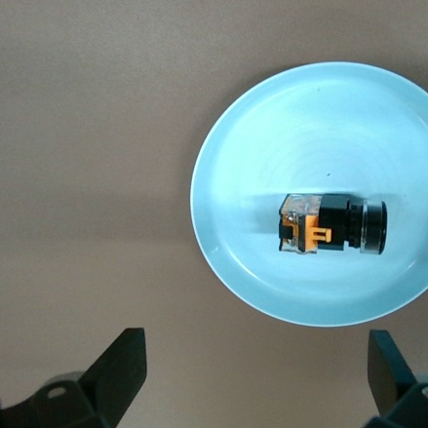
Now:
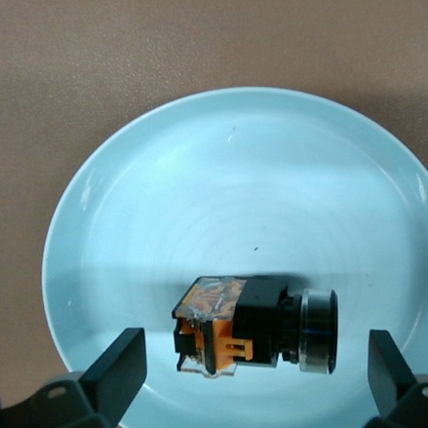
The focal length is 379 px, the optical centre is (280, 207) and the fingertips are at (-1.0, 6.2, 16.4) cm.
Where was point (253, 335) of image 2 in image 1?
[331, 226]
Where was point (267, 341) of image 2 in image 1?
[341, 230]
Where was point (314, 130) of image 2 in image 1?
[374, 91]
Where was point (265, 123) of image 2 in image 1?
[339, 86]
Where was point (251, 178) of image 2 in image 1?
[327, 125]
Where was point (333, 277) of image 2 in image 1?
[381, 196]
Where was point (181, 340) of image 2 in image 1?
[283, 229]
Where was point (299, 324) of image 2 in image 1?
[362, 221]
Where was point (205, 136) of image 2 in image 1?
[297, 95]
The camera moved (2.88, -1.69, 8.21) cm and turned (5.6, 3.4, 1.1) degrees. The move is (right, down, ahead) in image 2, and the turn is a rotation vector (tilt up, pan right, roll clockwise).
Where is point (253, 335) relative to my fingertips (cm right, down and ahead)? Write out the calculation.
Match in image 1: (331, 226)
Lens distortion: small
Corrected for the turn = (331, 226) rotated by (-5.6, -3.4, -1.1) degrees = (309, 262)
Shift in y = 262 - 335 = -73 px
Pixels from centre = 262 - 207 = 55 px
Depth = (focal length * move down - pixels from centre * move ahead) / shift = (379 * (-1.69) - 55 * 8.21) / (-73) = (-640.51 - 451.55) / (-73) = -1092.06 / (-73) = 15.0 cm
Right of the camera = (x - centre x) * depth / focal length = (253 - 280) * 15.0 / 379 = -1.1 cm
Down from the camera = (y - centre y) * depth / focal length = (335 - 207) * 15.0 / 379 = 5.1 cm
From the fingertips = (right, down, depth) - fingertips = (-1.1, 5.1, 15.0) - (-1.0, 6.2, 16.4) = (-0.1, -1.1, -1.4) cm
Between the fingers? maybe
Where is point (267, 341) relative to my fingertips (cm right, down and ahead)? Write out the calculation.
Match in image 1: (341, 230)
Lens distortion: small
Corrected for the turn = (341, 230) rotated by (-5.6, -3.4, -1.1) degrees = (319, 266)
Shift in y = 266 - 341 = -75 px
Pixels from centre = 266 - 207 = 59 px
Depth = (focal length * move down - pixels from centre * move ahead) / shift = (379 * (-1.69) - 59 * 8.21) / (-75) = (-640.51 - 484.39) / (-75) = -1124.9 / (-75) = 15.0 cm
Right of the camera = (x - centre x) * depth / focal length = (267 - 280) * 15.0 / 379 = -0.5 cm
Down from the camera = (y - centre y) * depth / focal length = (341 - 207) * 15.0 / 379 = 5.3 cm
From the fingertips = (right, down, depth) - fingertips = (-0.5, 5.3, 15.0) - (-1.0, 6.2, 16.4) = (0.5, -0.9, -1.4) cm
Between the fingers? maybe
